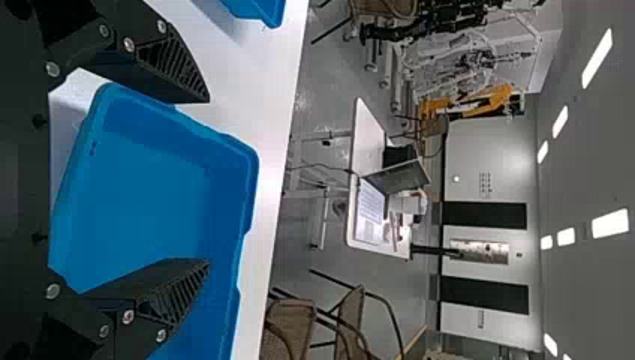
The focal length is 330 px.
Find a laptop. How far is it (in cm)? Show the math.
Position in the image: (400, 177)
Edge pixels: (355, 230), (410, 160)
Apparent size = √((410 - 355)² + (230 - 160)²) = 89 px
Actual size ≈ 33.8 cm
Distance = focal length × actual size / apparent size = 330 × 33.8 / 89 = 125.3 cm
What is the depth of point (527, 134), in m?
8.95
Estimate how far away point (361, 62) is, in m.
3.44
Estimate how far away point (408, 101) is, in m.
5.42
